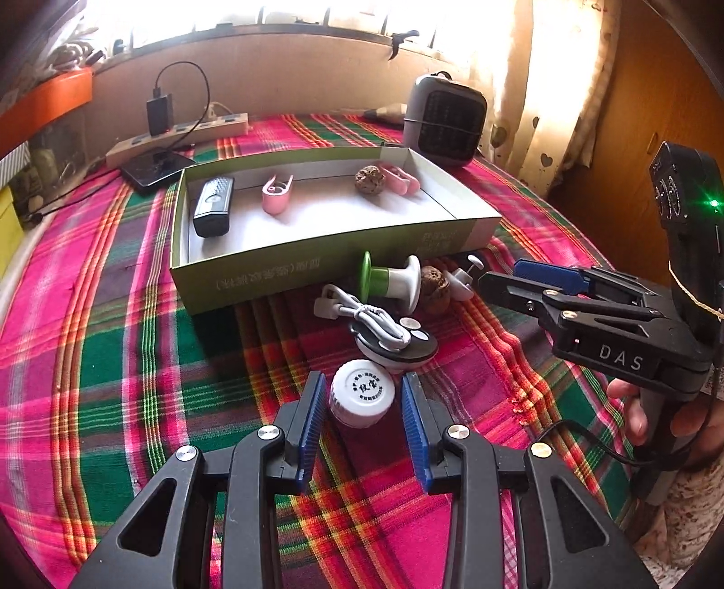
From the camera, how far is pixel (568, 160), in mm? Roughly is fine. Digits only. Answer: 697
From the camera, how far is pixel (480, 95), in mm? Roughly is fine. Digits only. Answer: 283
From the camera, how far is pixel (481, 418), in mm? Roughly is fine. Digits only. Answer: 130
From the camera, how far is the black disc located at (398, 345), in mm? Roughly is fine. Digits only. Answer: 118
From the camera, how far is the rough nut located at (370, 179), in mm? Roughly is fine. Digits only. Answer: 235
From the camera, how far is the green spool located at (389, 279), in mm? Roughly is fine. Digits only. Answer: 151
